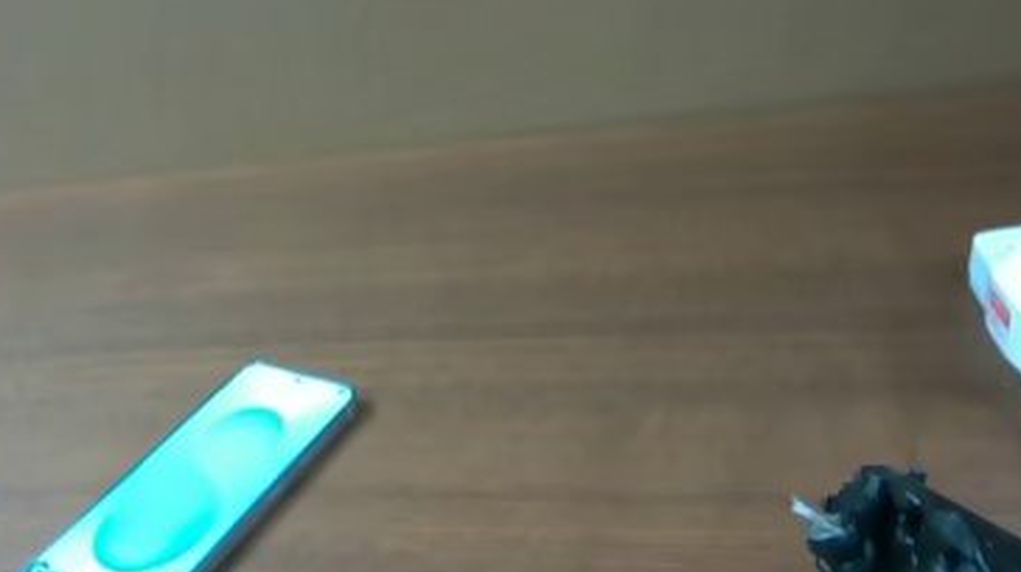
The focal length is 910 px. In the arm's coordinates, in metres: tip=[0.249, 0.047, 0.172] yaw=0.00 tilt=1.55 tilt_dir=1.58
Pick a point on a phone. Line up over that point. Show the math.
Phone: pixel (122, 567)
Spot straight below the gripper: below the picture
Gap right in the picture ≈ -0.142 m
Gap up in the picture ≈ 0.168 m
Picture right, in the arm's axes = (cos(yaw), sin(yaw)) = (cos(0.00), sin(0.00)) = (1.000, 0.000)
Picture up, in the arm's axes = (-sin(yaw), cos(yaw)) = (0.000, 1.000)
Move = gap right × picture right + gap up × picture up = -0.142 × (1.000, 0.000) + 0.168 × (0.000, 1.000) = (-0.142, 0.168) m
New position = tip + move = (0.249, 0.047) + (-0.142, 0.168) = (0.107, 0.215) m
Length of the move = √((-0.142)² + 0.168²) = 0.220 m
Lined up before the move (within 0.02 m)? 0.220 ≥ 0.02, so no
